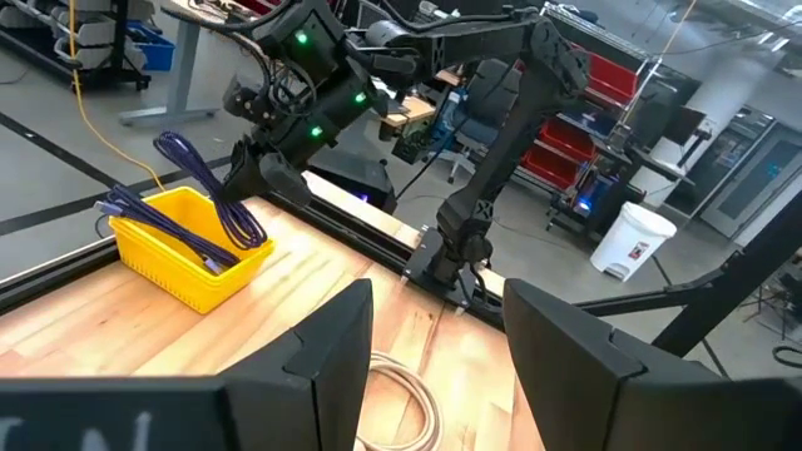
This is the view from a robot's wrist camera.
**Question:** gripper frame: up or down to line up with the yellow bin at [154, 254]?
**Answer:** down

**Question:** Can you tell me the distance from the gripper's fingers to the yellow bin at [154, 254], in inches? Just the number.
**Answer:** 17.4

